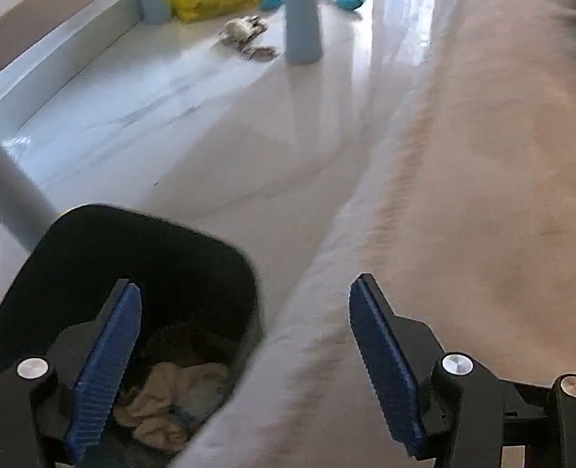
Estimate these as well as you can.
**Which one is less deep in the scene, the surface at (354, 372) or the surface at (358, 10)?**
The surface at (354, 372) sits closer.

**Tell me the distance between the camera and the surface at (427, 177). Roughly is fine.**
Somewhere near 18 cm.

**Find the distance between the surface at (554, 174) and the camera. Roughly is fine.**
It's about 16 cm away.

**What's the camera's distance to the surface at (81, 216)? Roughly is fine.**
37 cm from the camera.

